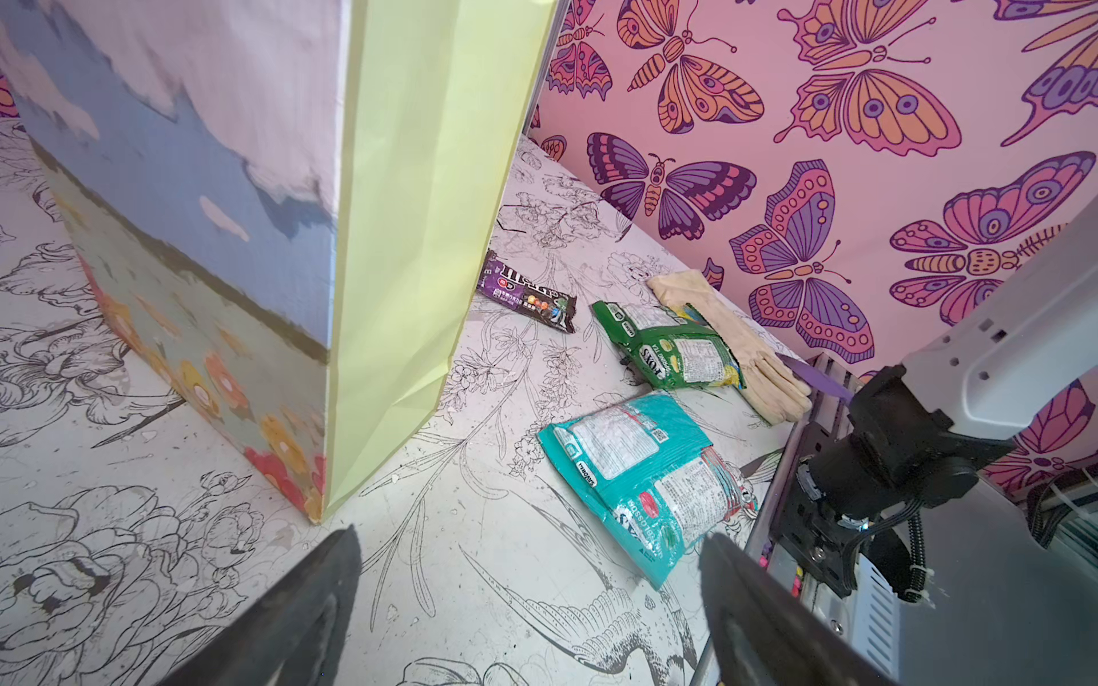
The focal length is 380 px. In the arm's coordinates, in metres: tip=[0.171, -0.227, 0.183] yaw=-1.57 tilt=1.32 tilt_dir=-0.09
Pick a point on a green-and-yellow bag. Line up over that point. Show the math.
Green-and-yellow bag: at (670, 350)
Spot straight below the gripper: (420, 681)
Gap right in the image ≈ 0.207 m
Gap up in the image ≈ 0.265 m
Image right, in the arm's axes = (cos(yaw), sin(yaw)) = (cos(-1.57), sin(-1.57)) = (0.001, -1.000)
Image up, in the arm's axes = (-sin(yaw), cos(yaw)) = (1.000, 0.001)
Move = gap right × image right + gap up × image up = 0.207 × (0.001, -1.000) + 0.265 × (1.000, 0.001) = (0.265, -0.207) m
Target = tip + move = (0.171, -0.227) + (0.265, -0.207) = (0.436, -0.434) m
Distance to move = √(0.265² + (-0.207)²) = 0.336 m
Lined up to begin with (within 0.02 m)? 0.336 ≥ 0.02, so no
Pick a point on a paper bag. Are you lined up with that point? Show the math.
Paper bag: at (410, 207)
Spot straight below the gripper: (420, 681)
Gap right in the image ≈ -0.054 m
Gap up in the image ≈ 0.094 m
Image right, in the arm's axes = (cos(yaw), sin(yaw)) = (cos(-1.57), sin(-1.57)) = (0.001, -1.000)
Image up, in the arm's axes = (-sin(yaw), cos(yaw)) = (1.000, 0.001)
Move = gap right × image right + gap up × image up = -0.054 × (0.001, -1.000) + 0.094 × (1.000, 0.001) = (0.094, 0.054) m
Target = tip + move = (0.171, -0.227) + (0.094, 0.054) = (0.265, -0.173) m
Distance to move = √(0.094² + 0.054²) = 0.108 m
Lined up (within 0.02 m)? 0.108 ≥ 0.02, so no
